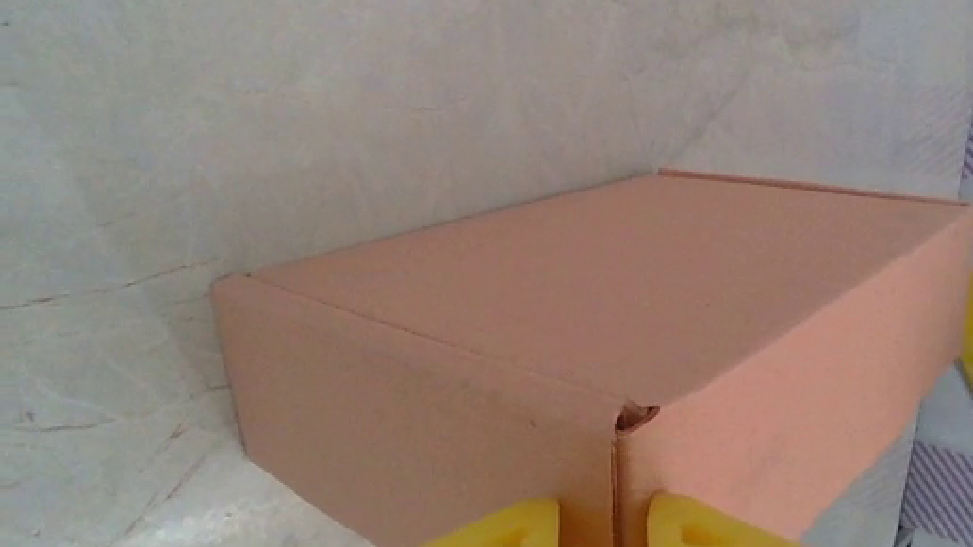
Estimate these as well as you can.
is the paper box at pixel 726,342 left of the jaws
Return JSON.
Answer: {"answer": false}
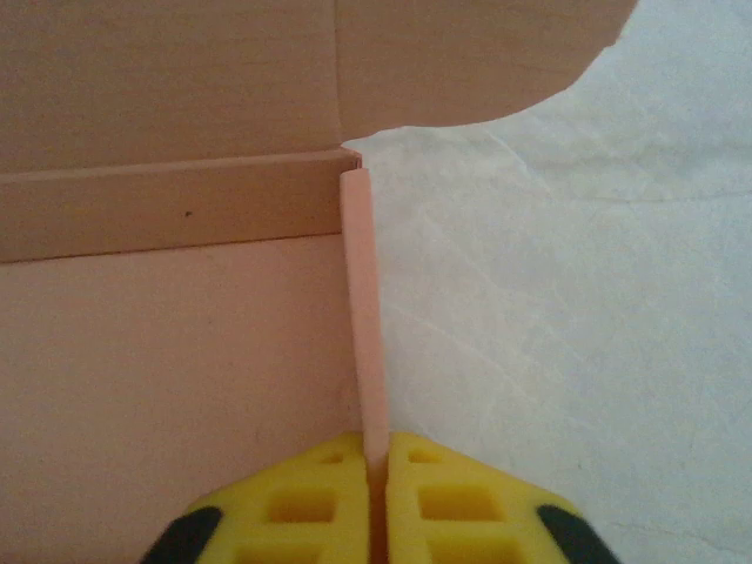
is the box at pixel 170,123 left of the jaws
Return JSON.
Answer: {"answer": true}
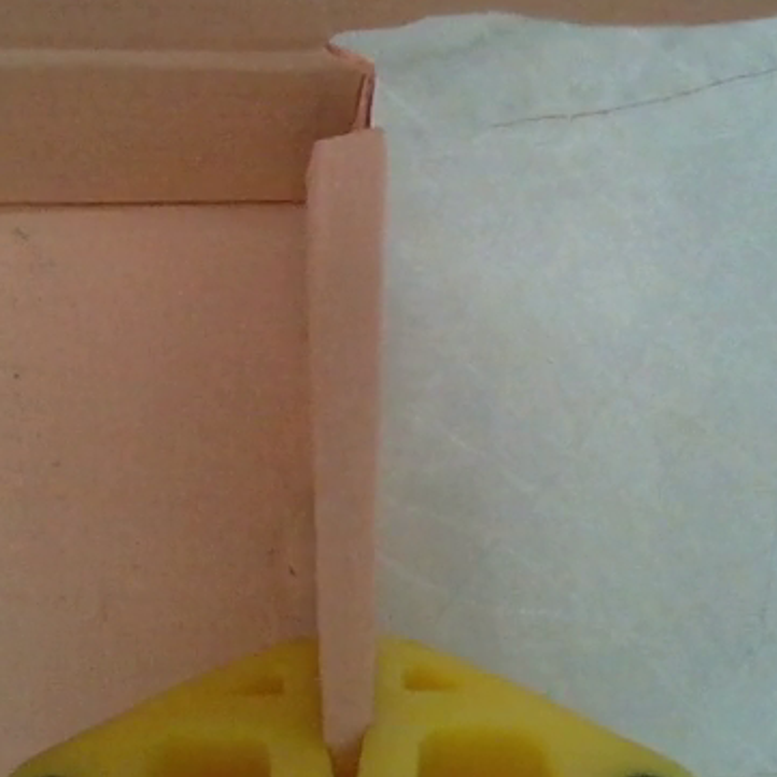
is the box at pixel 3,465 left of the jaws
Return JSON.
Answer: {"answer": true}
